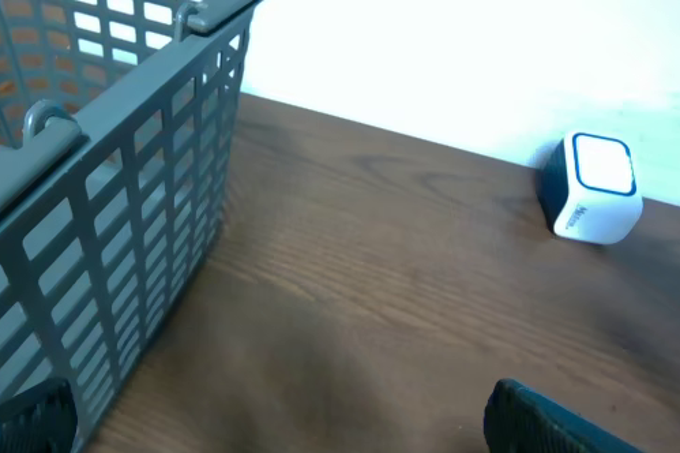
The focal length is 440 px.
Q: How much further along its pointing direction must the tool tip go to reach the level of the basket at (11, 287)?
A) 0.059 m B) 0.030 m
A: A) 0.059 m
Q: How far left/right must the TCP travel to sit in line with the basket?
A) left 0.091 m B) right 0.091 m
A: A) left 0.091 m
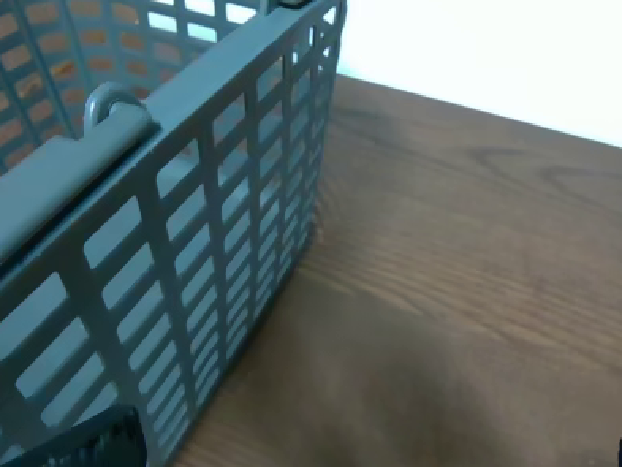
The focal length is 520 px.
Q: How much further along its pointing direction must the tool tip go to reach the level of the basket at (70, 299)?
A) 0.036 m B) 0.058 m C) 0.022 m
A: B) 0.058 m
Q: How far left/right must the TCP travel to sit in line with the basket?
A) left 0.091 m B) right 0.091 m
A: A) left 0.091 m
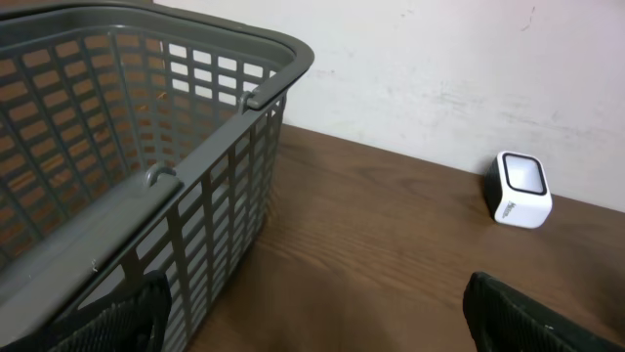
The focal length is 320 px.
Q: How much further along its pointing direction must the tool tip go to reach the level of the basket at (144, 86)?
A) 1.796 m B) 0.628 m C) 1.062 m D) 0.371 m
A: D) 0.371 m
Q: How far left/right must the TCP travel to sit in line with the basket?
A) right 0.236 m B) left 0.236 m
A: B) left 0.236 m
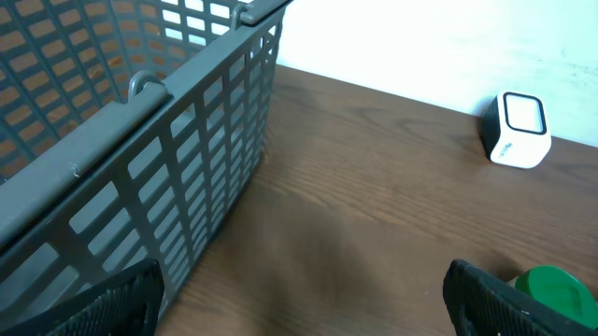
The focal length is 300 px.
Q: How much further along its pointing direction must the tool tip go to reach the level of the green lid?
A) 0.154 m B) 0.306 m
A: A) 0.154 m
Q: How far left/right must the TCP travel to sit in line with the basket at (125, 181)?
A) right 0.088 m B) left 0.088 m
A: B) left 0.088 m
